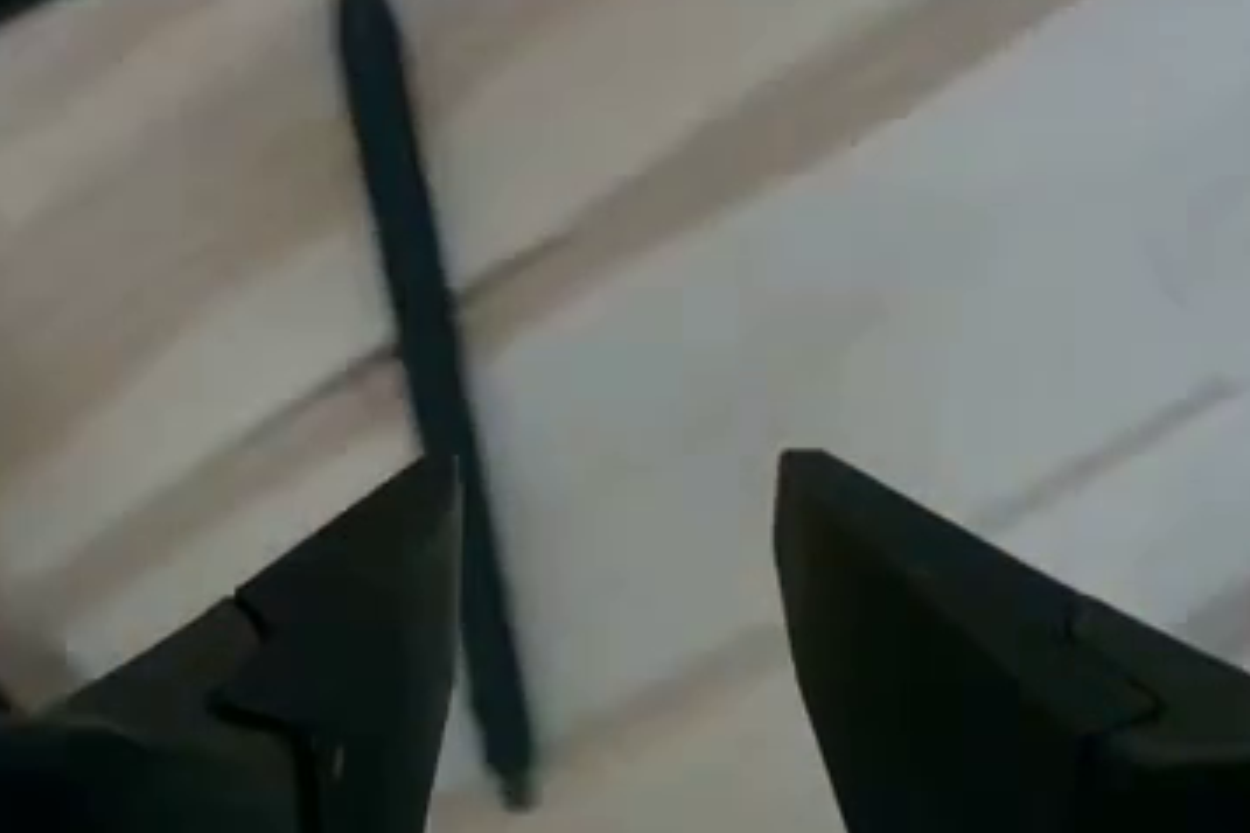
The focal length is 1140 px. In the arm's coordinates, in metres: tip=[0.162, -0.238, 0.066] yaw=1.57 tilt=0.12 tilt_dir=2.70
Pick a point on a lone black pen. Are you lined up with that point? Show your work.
Lone black pen: pixel (428, 376)
Where the gripper would land: (561, 310)
Error right in the picture ≈ -0.022 m
Error up in the picture ≈ -0.011 m
Picture right, in the arm's axes = (cos(yaw), sin(yaw)) = (cos(1.57), sin(1.57)) = (0.001, 1.000)
Picture up, in the arm's axes = (-sin(yaw), cos(yaw)) = (-1.000, 0.001)
Move = error right × picture right + error up × picture up = -0.022 × (0.001, 1.000) + (-0.011) × (-1.000, 0.001) = (0.011, -0.022) m
New position = tip + move = (0.162, -0.238) + (0.011, -0.022) = (0.173, -0.260) m
Distance to move = √(0.011² + (-0.022)²) = 0.025 m
Lined up (within 0.02 m)? 0.025 ≥ 0.02, so no
